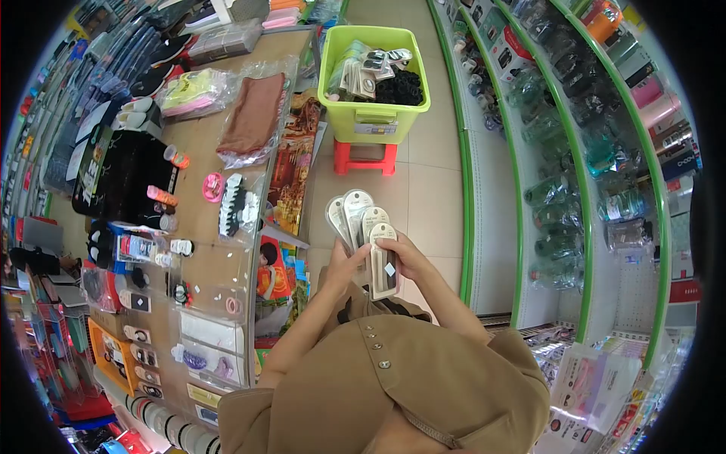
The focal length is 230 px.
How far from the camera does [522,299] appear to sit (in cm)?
79.0

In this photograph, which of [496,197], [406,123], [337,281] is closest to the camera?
[337,281]

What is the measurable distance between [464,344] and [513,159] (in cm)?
105.3

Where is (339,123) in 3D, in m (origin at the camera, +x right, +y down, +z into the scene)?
(-0.053, -0.411, 0.851)

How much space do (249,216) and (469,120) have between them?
1481 mm

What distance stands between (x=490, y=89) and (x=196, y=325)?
2.114 metres

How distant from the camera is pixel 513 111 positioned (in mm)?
926

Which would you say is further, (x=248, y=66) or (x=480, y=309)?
(x=480, y=309)

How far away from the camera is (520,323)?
2.527 ft

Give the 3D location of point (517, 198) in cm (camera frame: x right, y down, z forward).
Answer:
(76.5, -13.7, 87.9)

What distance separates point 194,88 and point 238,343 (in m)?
0.904

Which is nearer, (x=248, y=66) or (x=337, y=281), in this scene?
(x=337, y=281)

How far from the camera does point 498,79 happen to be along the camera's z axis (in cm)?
96.5

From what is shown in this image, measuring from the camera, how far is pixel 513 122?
3.020 feet

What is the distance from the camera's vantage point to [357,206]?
438 millimetres

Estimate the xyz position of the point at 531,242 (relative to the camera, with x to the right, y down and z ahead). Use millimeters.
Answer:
(813, 67, 827)

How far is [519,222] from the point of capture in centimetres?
86.4

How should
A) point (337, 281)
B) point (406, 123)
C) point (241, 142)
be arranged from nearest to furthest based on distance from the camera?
point (337, 281) < point (241, 142) < point (406, 123)

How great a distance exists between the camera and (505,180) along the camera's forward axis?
50.08 inches

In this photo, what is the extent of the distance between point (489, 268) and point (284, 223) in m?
1.177

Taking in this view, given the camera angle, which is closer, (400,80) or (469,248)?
(400,80)

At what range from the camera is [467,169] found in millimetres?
1326

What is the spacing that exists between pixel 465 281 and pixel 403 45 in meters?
1.333
